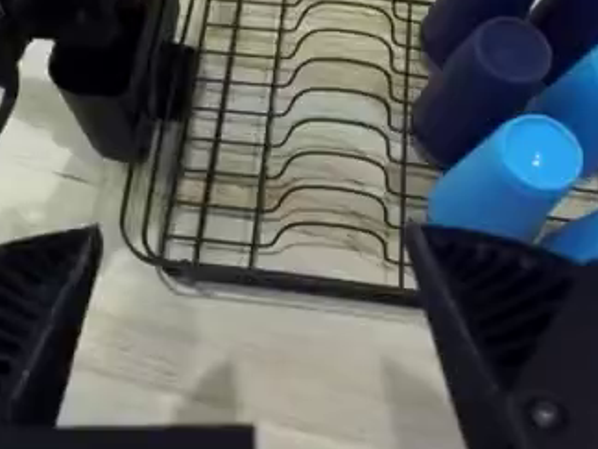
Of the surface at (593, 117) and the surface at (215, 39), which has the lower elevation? surface at (215, 39)
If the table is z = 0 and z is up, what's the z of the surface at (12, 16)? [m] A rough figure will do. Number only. 0.22
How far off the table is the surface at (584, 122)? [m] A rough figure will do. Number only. 0.08
